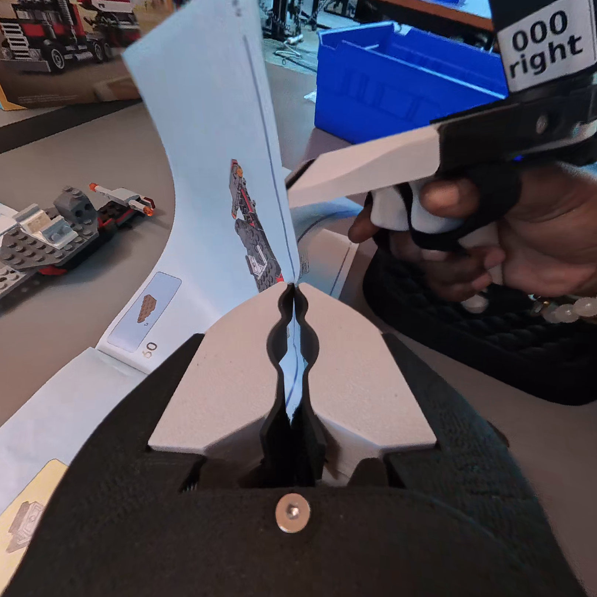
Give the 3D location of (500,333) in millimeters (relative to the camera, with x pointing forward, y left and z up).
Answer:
(210, -142, -25)

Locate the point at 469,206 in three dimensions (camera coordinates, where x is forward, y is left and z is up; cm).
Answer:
(12.0, -6.7, 3.6)

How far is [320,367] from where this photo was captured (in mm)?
82

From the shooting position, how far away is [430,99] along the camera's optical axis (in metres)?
0.334

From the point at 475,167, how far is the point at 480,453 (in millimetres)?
102

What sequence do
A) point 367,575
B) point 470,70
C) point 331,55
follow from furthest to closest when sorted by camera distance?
point 470,70
point 331,55
point 367,575

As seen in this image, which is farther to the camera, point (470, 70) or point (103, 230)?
point (470, 70)

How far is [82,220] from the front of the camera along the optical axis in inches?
8.41

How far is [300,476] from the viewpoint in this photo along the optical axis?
15.0 centimetres

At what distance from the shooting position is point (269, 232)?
13.6cm

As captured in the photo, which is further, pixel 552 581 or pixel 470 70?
pixel 470 70

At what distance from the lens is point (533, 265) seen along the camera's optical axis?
167 millimetres

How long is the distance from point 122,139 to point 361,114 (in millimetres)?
289

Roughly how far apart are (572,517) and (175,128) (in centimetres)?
29.0

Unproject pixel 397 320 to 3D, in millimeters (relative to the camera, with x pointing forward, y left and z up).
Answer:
(221, -73, -17)

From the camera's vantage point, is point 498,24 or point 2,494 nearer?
point 2,494

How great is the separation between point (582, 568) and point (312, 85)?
0.682 meters

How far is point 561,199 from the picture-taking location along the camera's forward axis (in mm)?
136

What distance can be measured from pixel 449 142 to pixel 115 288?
8.46 inches

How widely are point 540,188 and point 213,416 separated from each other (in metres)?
0.158

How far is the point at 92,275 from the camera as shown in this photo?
0.214 metres

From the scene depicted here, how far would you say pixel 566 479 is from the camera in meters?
0.172

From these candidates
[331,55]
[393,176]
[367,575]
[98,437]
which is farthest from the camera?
[331,55]
